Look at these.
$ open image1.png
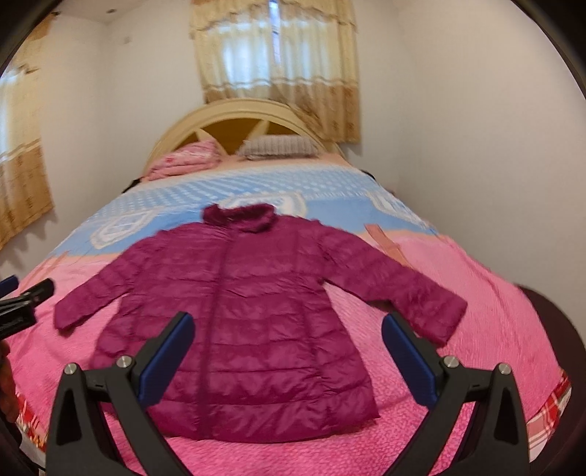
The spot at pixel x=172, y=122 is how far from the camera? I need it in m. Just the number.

1.66

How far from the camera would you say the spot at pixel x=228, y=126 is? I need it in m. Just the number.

1.71

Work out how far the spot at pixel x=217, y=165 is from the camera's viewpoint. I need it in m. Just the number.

1.43

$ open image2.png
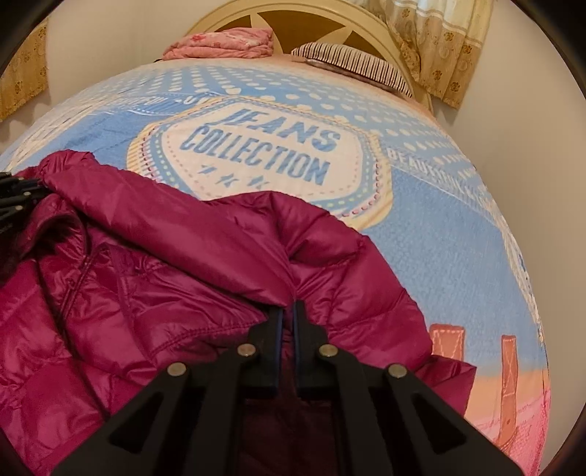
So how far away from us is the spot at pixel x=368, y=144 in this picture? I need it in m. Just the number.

0.31

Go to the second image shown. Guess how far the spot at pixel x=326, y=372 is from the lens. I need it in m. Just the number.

0.07

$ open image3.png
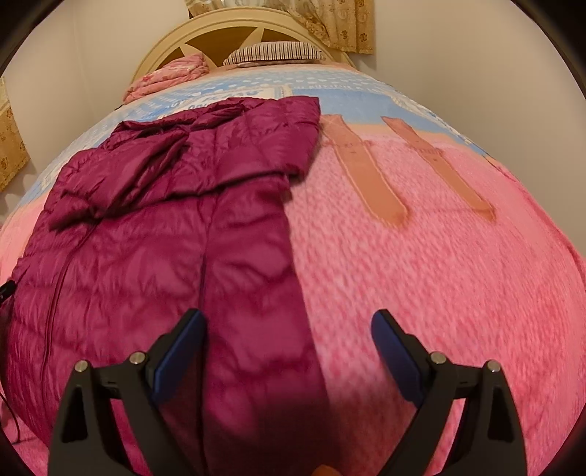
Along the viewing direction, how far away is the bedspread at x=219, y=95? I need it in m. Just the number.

0.48

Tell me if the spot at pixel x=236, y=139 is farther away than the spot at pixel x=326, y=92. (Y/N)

N.

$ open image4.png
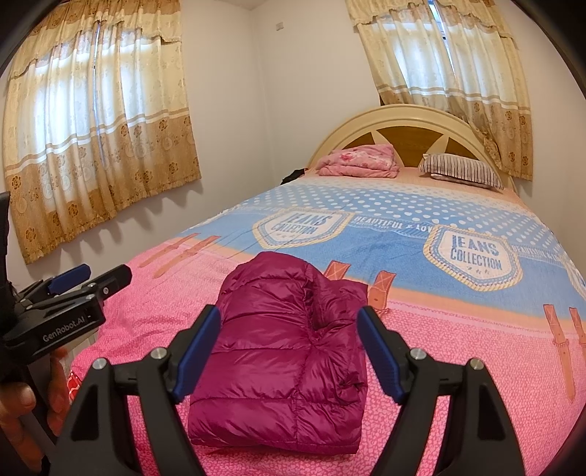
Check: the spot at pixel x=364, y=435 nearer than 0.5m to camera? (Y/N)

Y.

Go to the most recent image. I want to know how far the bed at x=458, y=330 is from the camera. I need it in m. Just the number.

0.29

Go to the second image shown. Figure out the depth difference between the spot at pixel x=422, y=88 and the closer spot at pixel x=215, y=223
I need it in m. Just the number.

0.81

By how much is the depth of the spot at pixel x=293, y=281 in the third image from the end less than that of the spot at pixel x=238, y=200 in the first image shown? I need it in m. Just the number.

0.69

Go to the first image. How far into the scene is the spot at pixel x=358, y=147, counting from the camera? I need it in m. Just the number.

1.84

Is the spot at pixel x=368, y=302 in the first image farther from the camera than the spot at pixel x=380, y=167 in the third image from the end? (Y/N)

Y.

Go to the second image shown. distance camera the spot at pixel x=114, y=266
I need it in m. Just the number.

0.11

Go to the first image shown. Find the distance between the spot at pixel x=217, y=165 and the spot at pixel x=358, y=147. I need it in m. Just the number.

1.28

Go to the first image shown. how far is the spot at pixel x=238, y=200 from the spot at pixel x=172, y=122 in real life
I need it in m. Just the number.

1.60

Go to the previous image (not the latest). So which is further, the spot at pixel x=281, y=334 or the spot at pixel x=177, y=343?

spot at pixel x=281, y=334

